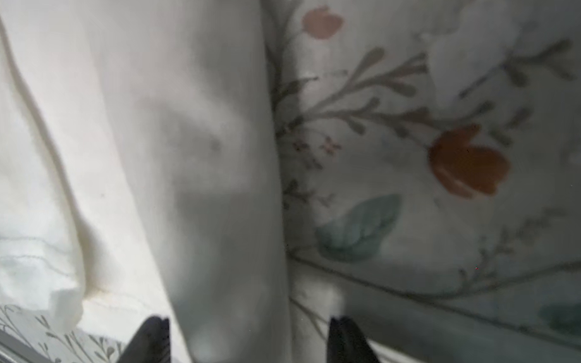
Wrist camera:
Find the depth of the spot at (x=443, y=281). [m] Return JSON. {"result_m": 0.091}
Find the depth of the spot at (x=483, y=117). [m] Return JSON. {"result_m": 0.069}
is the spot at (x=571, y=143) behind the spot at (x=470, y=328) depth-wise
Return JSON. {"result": false}
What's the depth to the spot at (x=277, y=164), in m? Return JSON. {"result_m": 0.089}
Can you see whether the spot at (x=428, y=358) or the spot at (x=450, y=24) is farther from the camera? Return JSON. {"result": "spot at (x=428, y=358)"}
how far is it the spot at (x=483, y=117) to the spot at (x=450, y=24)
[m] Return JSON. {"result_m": 0.015}
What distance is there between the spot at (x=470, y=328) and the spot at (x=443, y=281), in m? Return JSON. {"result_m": 0.011}
